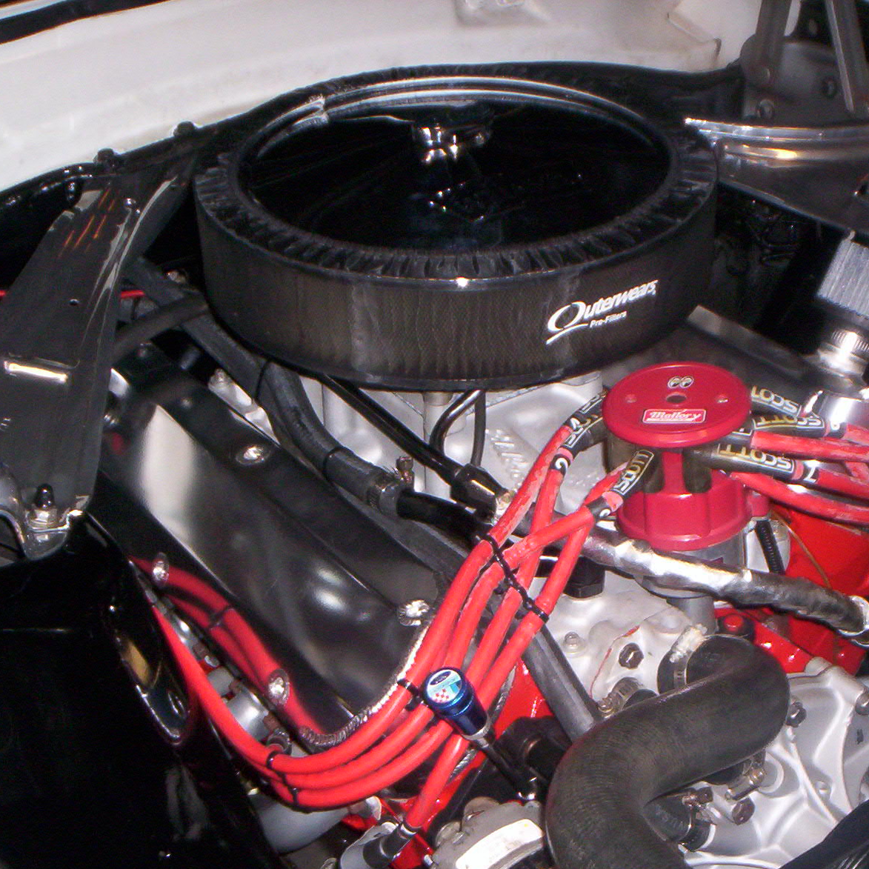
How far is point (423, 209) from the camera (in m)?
1.13
